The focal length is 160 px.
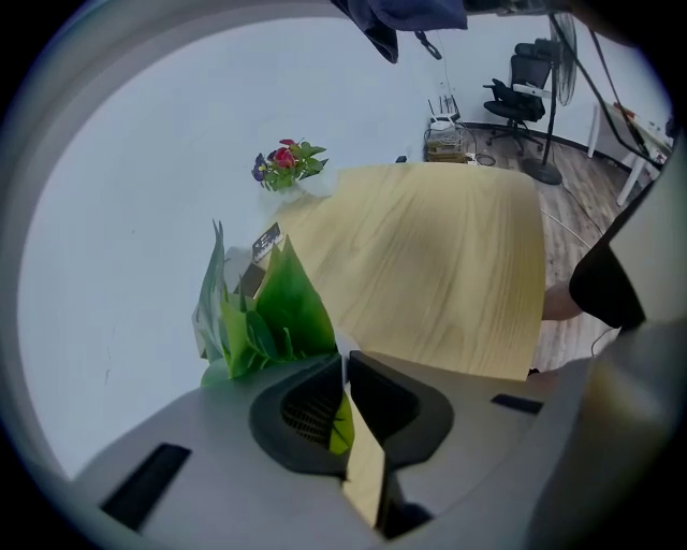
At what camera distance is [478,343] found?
5.41 inches

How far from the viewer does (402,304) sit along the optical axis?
195 mm

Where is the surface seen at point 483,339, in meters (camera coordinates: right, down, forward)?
(0.151, 0.070, 0.136)

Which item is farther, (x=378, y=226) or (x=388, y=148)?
(x=388, y=148)

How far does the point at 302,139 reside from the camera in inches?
17.43

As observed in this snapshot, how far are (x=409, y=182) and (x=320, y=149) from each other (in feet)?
0.64

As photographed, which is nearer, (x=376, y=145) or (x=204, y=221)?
(x=204, y=221)

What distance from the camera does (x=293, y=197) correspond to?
43.0 centimetres

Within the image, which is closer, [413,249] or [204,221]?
[413,249]

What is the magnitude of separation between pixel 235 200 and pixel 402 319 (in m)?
0.49

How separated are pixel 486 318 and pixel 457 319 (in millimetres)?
34

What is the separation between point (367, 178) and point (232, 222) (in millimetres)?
380

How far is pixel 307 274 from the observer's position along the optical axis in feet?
0.95

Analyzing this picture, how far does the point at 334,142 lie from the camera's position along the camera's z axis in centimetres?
53.6

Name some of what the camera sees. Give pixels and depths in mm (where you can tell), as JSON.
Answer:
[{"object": "cloth", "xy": [403, 17]}, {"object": "green leaves", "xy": [269, 312], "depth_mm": 98}]

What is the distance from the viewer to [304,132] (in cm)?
43.9

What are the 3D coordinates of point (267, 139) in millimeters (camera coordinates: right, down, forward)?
(-226, -406, 370)

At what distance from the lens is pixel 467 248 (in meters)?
0.18
